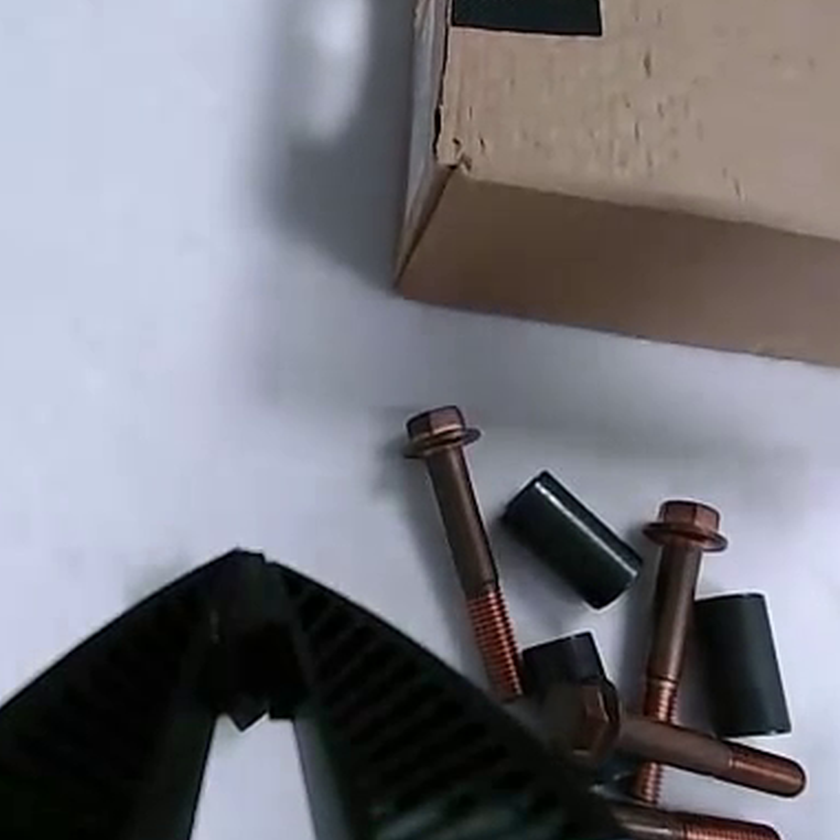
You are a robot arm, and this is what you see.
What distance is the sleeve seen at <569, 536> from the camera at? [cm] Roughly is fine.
25 centimeters

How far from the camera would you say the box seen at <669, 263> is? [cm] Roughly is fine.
24 centimeters

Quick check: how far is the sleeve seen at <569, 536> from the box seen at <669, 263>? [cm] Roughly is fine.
7 centimeters

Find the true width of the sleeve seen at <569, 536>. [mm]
18 millimeters

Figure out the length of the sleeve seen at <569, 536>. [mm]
35 millimeters

